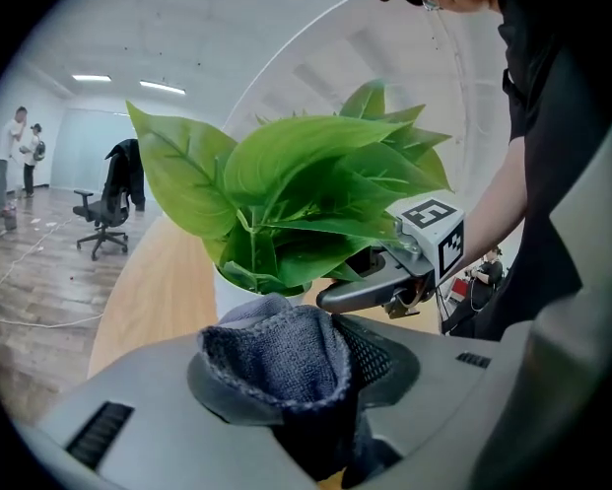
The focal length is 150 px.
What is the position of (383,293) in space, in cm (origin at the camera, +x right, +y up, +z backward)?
(8.4, -5.2, -14.6)

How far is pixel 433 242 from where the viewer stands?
135 millimetres

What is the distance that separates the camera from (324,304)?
13.9 cm

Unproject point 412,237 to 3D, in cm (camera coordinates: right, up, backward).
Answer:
(13.2, 1.0, -16.3)

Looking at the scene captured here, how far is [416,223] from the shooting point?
161 millimetres

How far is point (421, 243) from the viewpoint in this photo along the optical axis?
15.1cm

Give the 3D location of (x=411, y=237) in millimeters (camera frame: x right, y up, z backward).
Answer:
(131, 10, -163)

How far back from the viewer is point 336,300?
5.47 inches

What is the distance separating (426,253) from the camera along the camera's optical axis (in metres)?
0.148

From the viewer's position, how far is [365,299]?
0.470 ft

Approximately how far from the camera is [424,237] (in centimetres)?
14.4

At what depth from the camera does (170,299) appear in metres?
0.177
